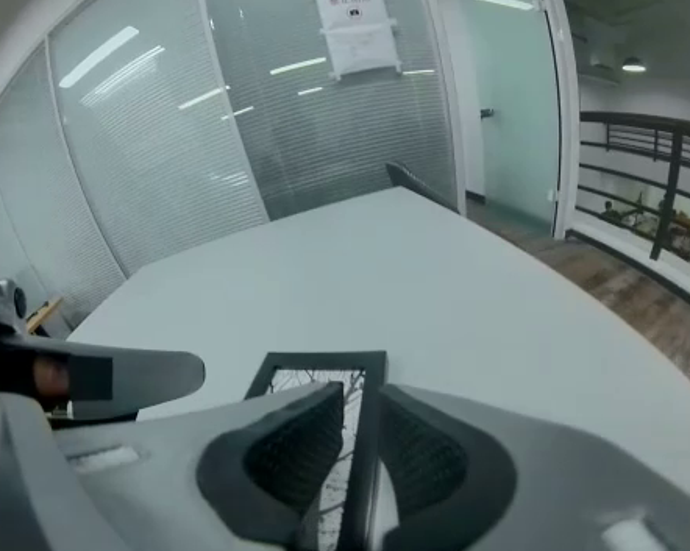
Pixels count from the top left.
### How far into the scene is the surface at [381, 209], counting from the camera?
~56.6 cm

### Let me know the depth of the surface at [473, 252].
~31.8 cm

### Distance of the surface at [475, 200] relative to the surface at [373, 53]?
~215.7 cm

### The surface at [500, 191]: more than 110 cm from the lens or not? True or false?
True

